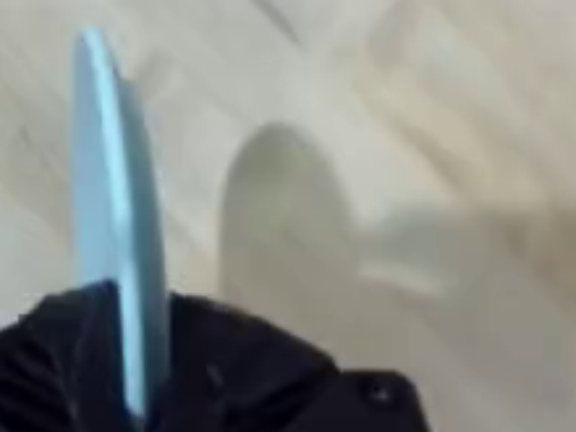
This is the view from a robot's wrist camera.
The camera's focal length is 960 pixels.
The distance from the camera to the spot at pixel <399, 270> comes out to 41.1 centimeters.
Along the camera's viewing axis, the spot at pixel <294, 320> is 41.5 centimeters out.
Seen from the camera, the spot at pixel <483, 155> lies at a depth of 40.8 centimeters.
Relative to the camera, the spot at pixel <22, 244> sits at a depth of 42.2 centimeters.
